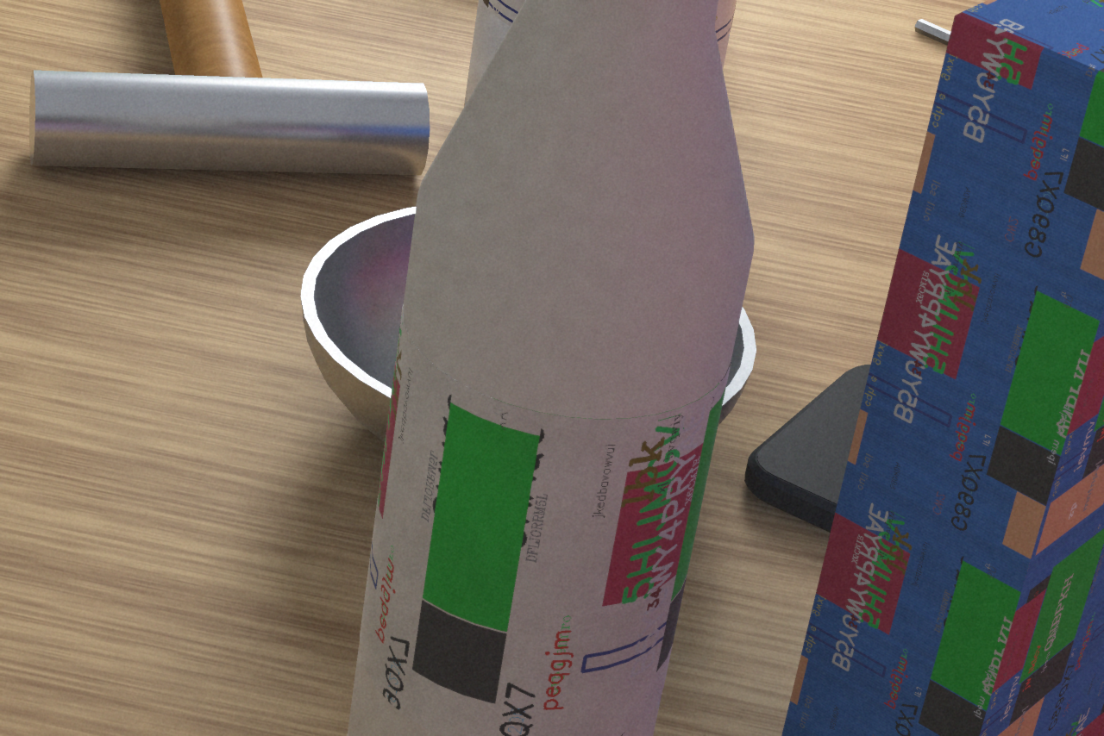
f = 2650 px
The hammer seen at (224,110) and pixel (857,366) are 7.5 inches apart.
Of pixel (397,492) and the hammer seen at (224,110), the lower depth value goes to pixel (397,492).
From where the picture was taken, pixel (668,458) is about 18.3 inches away.
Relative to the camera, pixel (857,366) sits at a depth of 27.4 inches.
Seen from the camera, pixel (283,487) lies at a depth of 24.6 inches.
